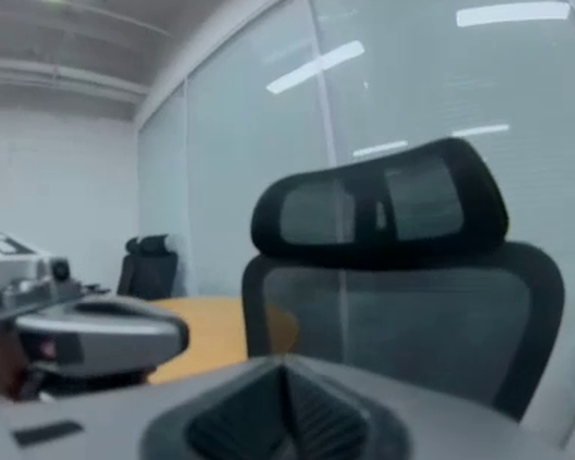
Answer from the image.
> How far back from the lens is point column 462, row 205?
Approx. 22 cm
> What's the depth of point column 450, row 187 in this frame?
Approx. 23 cm
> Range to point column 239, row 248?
Approx. 120 cm
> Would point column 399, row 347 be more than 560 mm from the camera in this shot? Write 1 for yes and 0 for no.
0
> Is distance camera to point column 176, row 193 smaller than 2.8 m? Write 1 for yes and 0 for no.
1
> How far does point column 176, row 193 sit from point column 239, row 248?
Approx. 79 cm
